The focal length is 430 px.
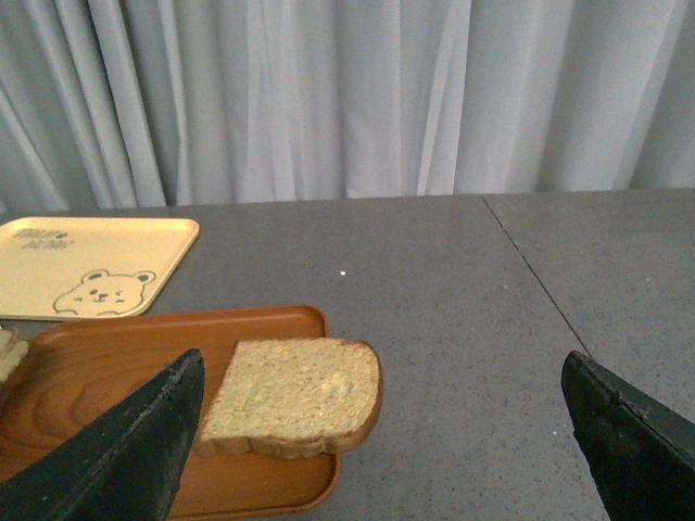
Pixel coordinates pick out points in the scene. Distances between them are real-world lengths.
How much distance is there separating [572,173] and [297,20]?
500 mm

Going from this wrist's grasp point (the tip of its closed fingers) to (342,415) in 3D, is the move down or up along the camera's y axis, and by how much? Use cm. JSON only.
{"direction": "down", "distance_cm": 9.3}

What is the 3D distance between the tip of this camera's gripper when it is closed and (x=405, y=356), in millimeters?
338

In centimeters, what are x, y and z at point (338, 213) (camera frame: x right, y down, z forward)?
(-1.5, -8.3, 68.5)

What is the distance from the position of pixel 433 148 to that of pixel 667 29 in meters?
0.351

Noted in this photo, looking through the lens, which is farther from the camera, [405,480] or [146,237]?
[146,237]

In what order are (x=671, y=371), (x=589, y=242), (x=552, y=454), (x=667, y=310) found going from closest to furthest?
(x=552, y=454) < (x=671, y=371) < (x=667, y=310) < (x=589, y=242)

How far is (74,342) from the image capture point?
0.446 meters

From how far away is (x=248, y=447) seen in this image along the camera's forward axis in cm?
33.8

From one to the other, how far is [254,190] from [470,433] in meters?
0.510

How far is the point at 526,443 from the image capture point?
347 millimetres

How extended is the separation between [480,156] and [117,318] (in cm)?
56.1

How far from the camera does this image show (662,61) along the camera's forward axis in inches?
24.86

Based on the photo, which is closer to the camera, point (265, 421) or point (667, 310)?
point (265, 421)

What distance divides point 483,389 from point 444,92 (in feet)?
1.395

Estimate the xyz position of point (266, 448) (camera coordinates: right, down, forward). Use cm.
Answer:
(-6.2, 14.0, 32.9)

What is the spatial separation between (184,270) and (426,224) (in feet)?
1.147

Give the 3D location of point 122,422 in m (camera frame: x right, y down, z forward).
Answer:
(-0.038, 0.027, 0.073)

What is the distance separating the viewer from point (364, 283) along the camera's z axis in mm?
527

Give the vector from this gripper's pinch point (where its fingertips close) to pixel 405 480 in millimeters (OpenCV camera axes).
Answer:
(35, 139, 223)

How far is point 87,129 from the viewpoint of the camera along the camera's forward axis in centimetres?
63.5

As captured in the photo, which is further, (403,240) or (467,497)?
(403,240)

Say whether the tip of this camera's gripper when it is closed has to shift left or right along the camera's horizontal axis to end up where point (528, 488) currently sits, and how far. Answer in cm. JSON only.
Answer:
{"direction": "right", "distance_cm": 12.5}

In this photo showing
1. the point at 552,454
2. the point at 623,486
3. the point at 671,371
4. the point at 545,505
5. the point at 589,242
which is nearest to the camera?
the point at 623,486

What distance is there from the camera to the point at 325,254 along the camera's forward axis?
58.3 cm

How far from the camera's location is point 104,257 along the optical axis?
22.92 inches

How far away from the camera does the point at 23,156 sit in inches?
25.93
